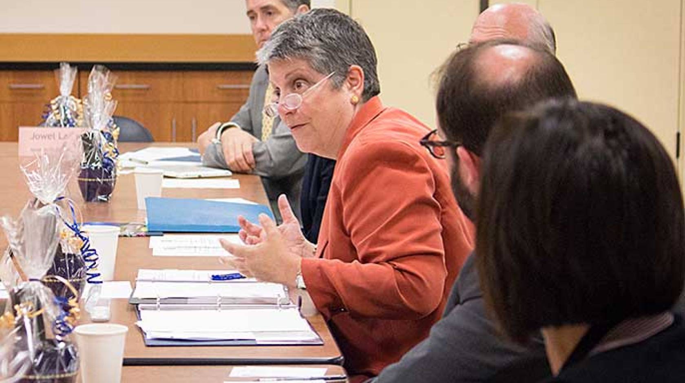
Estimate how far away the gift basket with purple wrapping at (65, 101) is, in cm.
746.5
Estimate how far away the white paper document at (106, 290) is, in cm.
392.4
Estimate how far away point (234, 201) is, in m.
6.148
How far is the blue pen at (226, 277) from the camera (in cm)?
414.8
